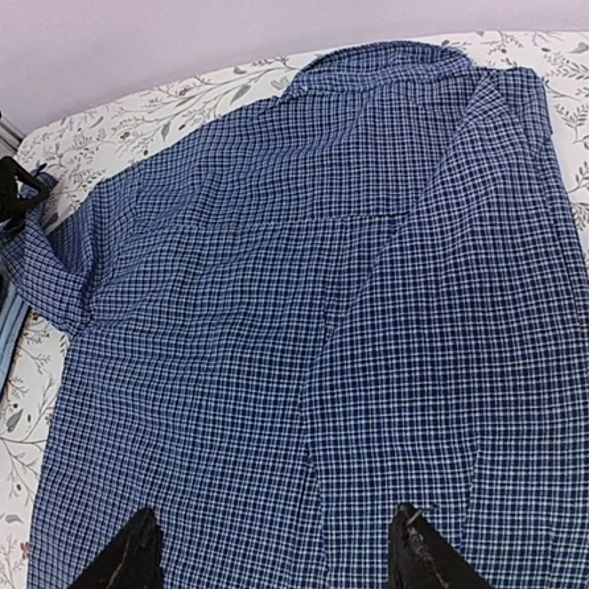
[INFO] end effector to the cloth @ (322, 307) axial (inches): 9
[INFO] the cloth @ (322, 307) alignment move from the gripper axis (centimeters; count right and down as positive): (4, 5)
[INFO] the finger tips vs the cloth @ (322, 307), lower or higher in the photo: lower
